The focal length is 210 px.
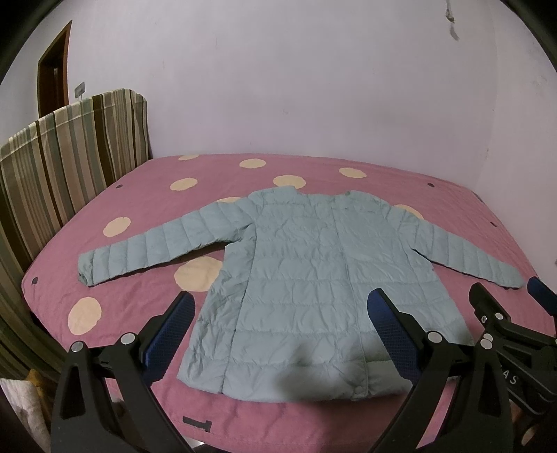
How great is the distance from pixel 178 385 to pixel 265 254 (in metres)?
0.27

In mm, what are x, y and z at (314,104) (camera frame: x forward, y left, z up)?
(764, -136, 532)

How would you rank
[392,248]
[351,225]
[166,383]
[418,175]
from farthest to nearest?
[418,175]
[351,225]
[392,248]
[166,383]

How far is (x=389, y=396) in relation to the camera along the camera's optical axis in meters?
0.19

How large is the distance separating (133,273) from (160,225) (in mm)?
156

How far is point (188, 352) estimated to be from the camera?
0.768ft

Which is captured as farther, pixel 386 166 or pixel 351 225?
pixel 386 166

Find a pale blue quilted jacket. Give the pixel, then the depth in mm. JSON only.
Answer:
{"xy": [299, 279], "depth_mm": 346}

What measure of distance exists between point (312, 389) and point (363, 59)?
999 millimetres

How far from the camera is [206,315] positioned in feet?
0.92

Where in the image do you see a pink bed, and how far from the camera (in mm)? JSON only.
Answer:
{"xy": [139, 209], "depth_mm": 570}

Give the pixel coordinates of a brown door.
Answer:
(52,73)

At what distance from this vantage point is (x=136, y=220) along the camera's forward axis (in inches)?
20.59

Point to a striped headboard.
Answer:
(70, 157)

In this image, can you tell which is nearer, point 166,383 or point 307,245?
point 166,383

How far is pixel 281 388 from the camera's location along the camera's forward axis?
0.20 meters

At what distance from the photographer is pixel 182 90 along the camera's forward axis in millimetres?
788

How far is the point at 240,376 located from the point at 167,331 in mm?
191

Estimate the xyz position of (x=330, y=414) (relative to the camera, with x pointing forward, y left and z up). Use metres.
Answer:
(0.185, -0.059, -0.217)

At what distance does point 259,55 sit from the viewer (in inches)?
26.02

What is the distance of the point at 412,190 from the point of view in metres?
0.69
